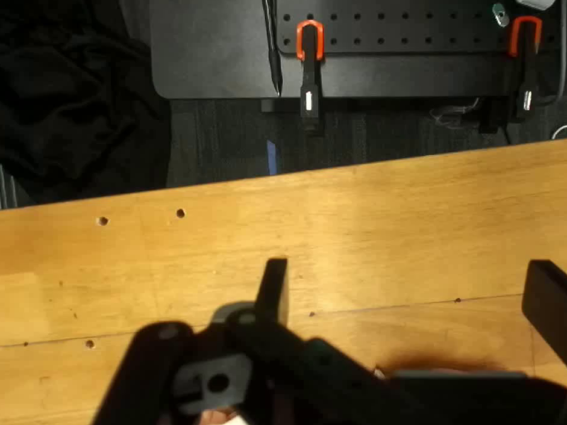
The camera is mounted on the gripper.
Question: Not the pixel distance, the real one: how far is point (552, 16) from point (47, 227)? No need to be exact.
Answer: approximately 56 centimetres

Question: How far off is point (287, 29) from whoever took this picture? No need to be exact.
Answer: approximately 47 centimetres

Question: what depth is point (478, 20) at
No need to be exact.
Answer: approximately 44 centimetres

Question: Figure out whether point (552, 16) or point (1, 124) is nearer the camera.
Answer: point (552, 16)

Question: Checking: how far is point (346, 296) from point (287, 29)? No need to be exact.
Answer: approximately 29 centimetres

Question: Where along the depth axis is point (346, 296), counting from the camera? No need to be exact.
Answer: approximately 43 centimetres

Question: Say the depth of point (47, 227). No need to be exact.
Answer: approximately 47 centimetres

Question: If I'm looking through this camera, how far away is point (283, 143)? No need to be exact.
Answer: approximately 133 centimetres

